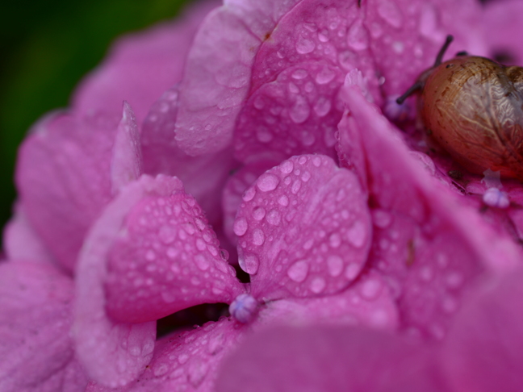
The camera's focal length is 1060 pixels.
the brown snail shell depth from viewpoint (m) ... 0.088
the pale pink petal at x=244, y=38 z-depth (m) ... 0.089
